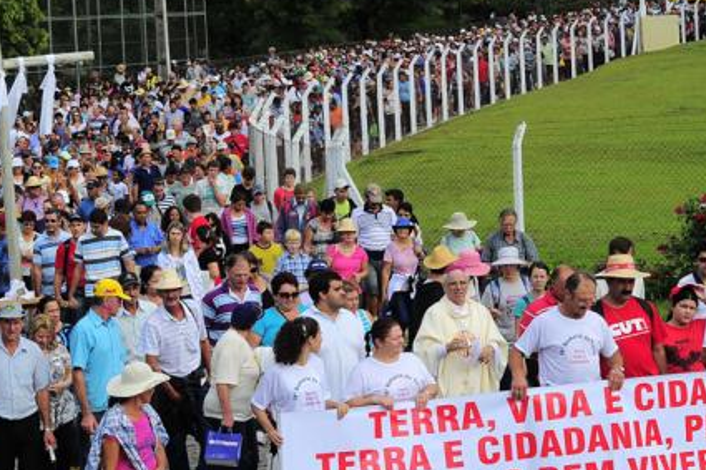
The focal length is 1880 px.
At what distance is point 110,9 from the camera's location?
55325 millimetres

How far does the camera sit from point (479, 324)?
12.1 meters

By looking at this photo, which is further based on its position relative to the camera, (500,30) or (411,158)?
(500,30)

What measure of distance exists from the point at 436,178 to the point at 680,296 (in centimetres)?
1571

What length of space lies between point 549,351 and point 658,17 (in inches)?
1627

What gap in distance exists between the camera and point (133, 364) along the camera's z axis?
10.1 meters

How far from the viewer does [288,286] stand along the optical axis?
12.7 m

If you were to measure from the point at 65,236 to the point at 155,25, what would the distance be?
3801 centimetres

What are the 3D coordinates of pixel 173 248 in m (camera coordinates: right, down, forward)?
(-1.60, 0.12, 16.84)

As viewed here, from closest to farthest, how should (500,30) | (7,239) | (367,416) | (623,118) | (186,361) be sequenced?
(367,416) → (186,361) → (7,239) → (623,118) → (500,30)

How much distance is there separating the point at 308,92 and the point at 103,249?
11376 mm

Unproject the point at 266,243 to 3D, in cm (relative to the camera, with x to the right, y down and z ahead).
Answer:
(-82, 8, 1797)

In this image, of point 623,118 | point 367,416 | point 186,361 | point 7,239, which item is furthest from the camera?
point 623,118

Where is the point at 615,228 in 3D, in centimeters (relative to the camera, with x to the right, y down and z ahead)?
(324, -8, 2326)

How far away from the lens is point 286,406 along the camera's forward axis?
1139 cm

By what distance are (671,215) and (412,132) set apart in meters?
11.3

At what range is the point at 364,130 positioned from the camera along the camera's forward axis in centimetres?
3180

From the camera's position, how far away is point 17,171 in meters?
23.5

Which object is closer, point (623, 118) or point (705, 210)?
point (705, 210)

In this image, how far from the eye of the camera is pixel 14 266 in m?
17.6

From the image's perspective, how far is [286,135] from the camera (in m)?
26.4

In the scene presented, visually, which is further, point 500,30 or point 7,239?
point 500,30

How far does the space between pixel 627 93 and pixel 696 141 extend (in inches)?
382
